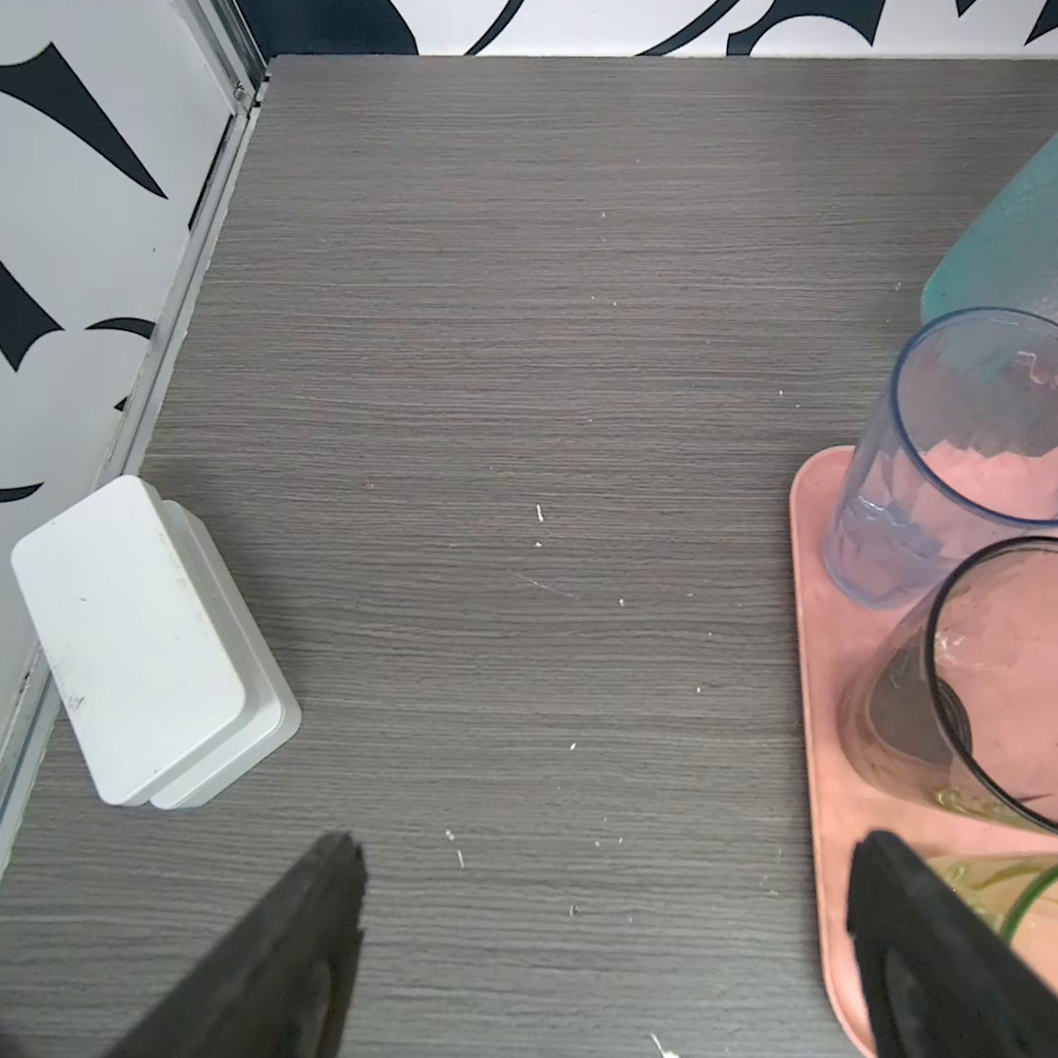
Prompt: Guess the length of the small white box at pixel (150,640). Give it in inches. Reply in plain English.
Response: Roughly 5.8 in.

